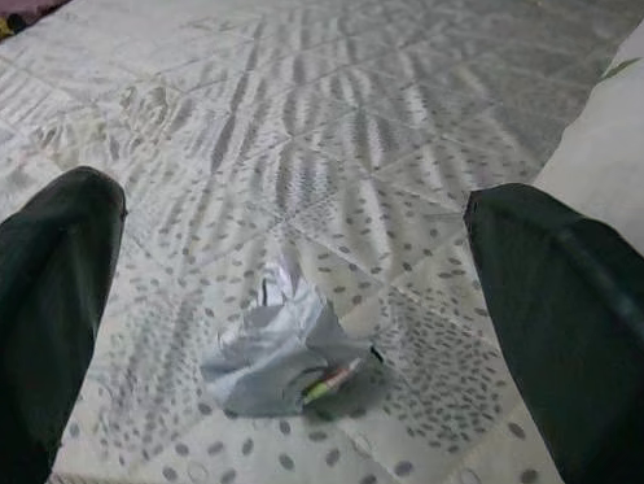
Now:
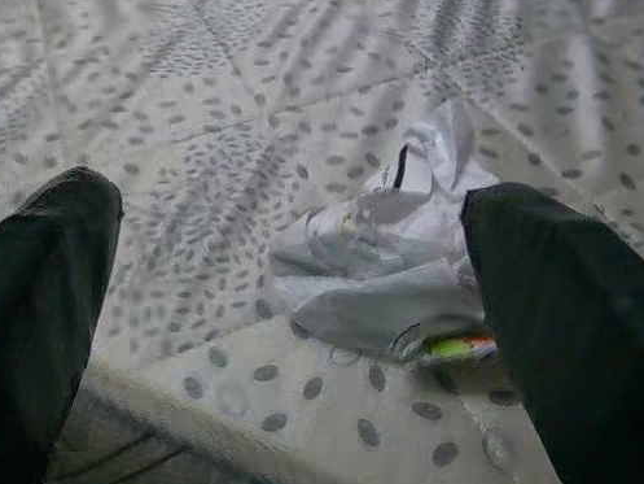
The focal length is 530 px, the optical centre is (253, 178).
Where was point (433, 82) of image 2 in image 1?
[282, 231]
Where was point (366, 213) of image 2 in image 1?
[249, 322]
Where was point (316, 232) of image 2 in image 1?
[224, 343]
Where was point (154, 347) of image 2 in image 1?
[137, 456]
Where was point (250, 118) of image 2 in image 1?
[165, 285]
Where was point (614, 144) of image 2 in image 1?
[397, 245]
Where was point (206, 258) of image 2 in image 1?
[158, 387]
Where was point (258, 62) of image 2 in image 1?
[162, 245]
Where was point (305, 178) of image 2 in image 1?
[212, 316]
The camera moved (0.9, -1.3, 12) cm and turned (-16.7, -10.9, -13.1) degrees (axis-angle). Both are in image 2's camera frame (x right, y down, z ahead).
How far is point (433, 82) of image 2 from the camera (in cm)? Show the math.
In image 1: (282, 231)
Lens distortion: small
Corrected for the turn = (282, 231) rotated by (16.7, 10.9, 13.1) degrees = (391, 93)
Shift in x = 391 - 433 = -42 px
Pixels from centre = 391 - 253 = 138 px
Depth = (focal length · move right - pixels from centre · move ahead) / shift = (530 · 0.9 - 138 · 12) / (-42) = (477 - 1656) / (-42) = -1179 / (-42) = 28.1 cm
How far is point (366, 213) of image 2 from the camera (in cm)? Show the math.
In image 1: (249, 322)
Lens distortion: small
Corrected for the turn = (249, 322) rotated by (16.7, 10.9, 13.1) degrees = (335, 173)
Shift in y = 173 - 213 = -40 px
Pixels from centre = 173 - 178 = -5 px
Depth = (focal length · move down - pixels from centre · move ahead) / shift = (530 · (-1.3) - (-5) · 12) / (-40) = (-689 - (-60)) / (-40) = -629 / (-40) = 15.7 cm
